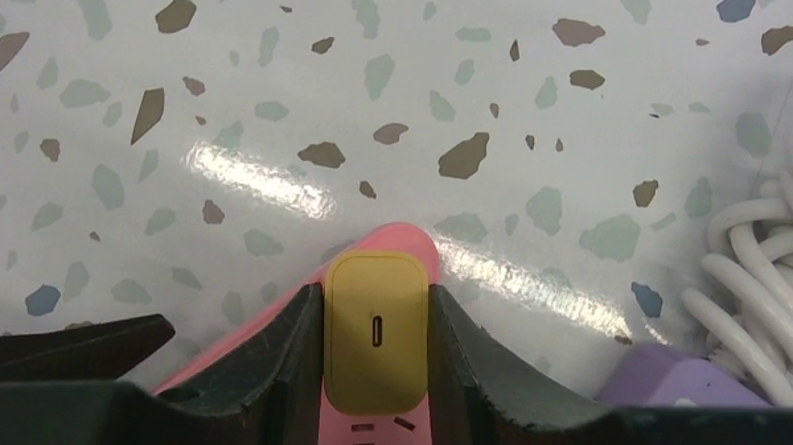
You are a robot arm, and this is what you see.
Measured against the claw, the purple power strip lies right.
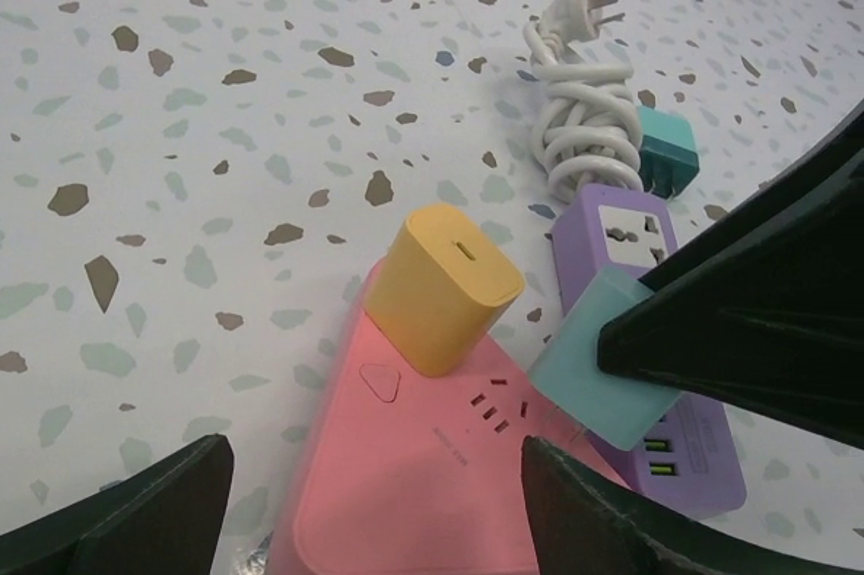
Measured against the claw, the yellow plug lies right.
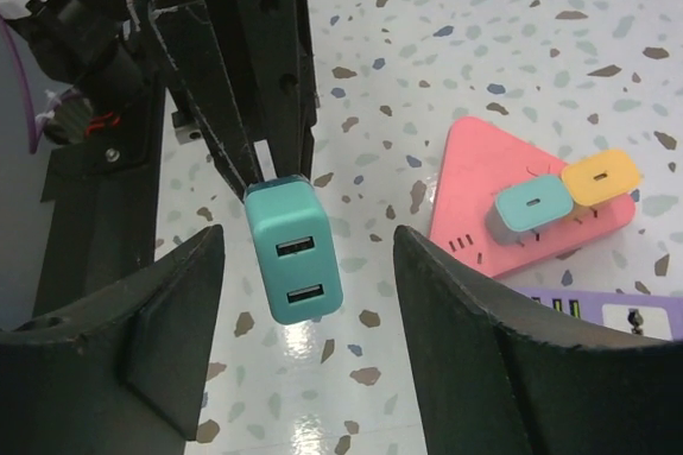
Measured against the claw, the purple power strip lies right.
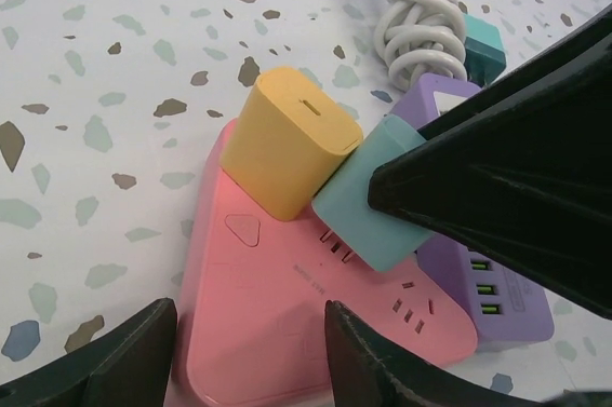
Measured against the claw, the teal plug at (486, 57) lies right.
